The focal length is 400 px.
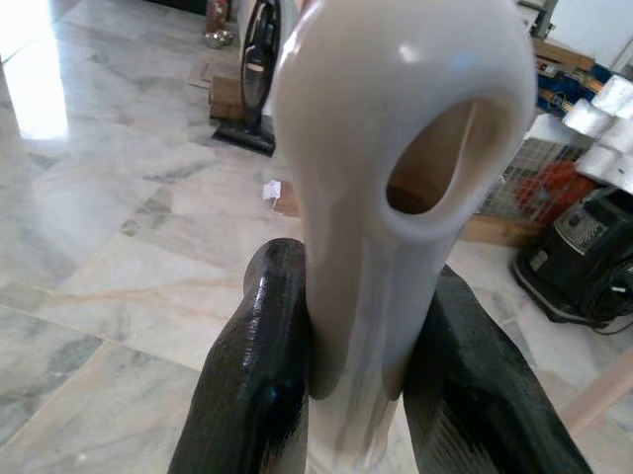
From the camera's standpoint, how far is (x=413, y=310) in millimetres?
63

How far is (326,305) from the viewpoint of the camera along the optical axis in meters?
0.063

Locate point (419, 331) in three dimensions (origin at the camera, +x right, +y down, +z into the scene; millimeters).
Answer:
(18, 17, 70)

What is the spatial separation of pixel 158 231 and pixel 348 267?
1.162 m

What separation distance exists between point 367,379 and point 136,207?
123.4cm

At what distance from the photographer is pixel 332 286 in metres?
0.060

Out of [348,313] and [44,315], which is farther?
[44,315]

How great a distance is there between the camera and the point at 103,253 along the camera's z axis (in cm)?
101.4

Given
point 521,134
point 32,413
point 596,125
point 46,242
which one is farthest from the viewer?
point 596,125

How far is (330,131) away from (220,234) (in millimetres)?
1175

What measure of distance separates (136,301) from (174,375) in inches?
8.30

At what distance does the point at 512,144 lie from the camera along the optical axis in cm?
6.0

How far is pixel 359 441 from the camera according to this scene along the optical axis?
87 millimetres

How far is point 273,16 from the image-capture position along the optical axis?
1374 millimetres

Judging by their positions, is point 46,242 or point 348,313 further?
point 46,242

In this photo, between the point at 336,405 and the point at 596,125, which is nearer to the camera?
the point at 336,405

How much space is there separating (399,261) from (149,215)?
3.998 feet

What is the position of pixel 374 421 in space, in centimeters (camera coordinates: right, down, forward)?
(1.1, 3.8, 8.3)

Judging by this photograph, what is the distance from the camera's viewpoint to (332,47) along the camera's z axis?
0.053 m

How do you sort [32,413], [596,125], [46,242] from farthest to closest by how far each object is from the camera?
[596,125] > [46,242] > [32,413]

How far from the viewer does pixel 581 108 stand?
1.318 meters

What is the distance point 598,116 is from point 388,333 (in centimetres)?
158.6

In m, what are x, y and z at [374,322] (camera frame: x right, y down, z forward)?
(0.008, 0.013, 0.062)
